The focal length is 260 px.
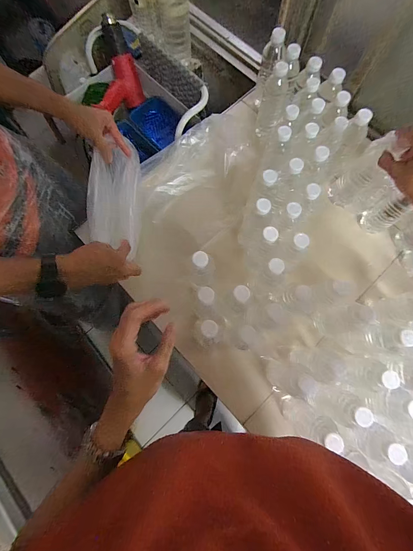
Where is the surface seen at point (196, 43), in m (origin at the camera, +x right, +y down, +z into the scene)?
(-0.033, -0.787, 0.869)

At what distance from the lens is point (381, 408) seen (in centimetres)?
43.7

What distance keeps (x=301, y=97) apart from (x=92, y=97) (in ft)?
2.054

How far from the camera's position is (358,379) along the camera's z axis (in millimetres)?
482

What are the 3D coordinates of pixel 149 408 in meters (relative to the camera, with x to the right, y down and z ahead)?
(-0.289, 0.671, 1.291)

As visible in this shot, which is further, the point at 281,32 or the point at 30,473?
the point at 281,32

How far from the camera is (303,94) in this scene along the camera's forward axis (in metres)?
0.556

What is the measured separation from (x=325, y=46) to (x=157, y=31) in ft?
1.800

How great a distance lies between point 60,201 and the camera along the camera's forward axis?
0.595 m

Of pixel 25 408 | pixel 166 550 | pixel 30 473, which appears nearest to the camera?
pixel 166 550

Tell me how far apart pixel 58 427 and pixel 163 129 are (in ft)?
2.987

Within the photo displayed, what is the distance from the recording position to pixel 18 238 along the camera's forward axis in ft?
1.622

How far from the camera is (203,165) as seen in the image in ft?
2.195

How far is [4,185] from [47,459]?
0.567 meters

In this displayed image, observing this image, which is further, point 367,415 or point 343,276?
point 343,276

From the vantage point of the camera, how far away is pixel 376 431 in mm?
410

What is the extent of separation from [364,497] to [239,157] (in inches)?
26.37

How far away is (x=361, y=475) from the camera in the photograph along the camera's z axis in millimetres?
240

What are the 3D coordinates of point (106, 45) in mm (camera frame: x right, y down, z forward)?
(-305, -698, 778)

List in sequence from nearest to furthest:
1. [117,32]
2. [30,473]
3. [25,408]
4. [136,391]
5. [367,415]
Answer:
[136,391] → [367,415] → [30,473] → [25,408] → [117,32]

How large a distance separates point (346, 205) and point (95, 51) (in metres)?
0.867

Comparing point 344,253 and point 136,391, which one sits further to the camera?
point 344,253

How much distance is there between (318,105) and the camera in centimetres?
52.8
